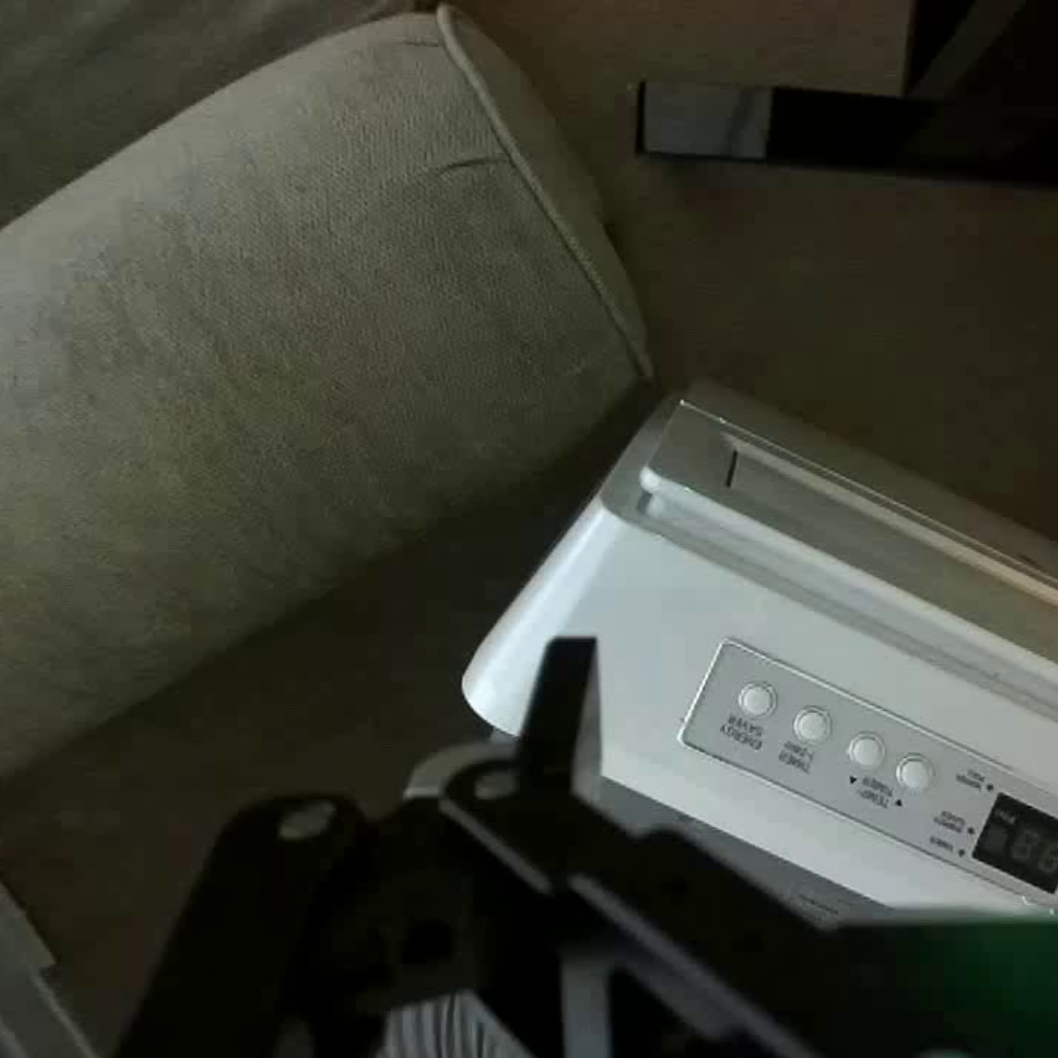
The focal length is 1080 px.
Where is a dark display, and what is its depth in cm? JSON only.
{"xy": [1024, 842], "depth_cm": 45.5}
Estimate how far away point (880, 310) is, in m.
1.196
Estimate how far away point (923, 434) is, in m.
1.215
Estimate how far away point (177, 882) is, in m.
1.331
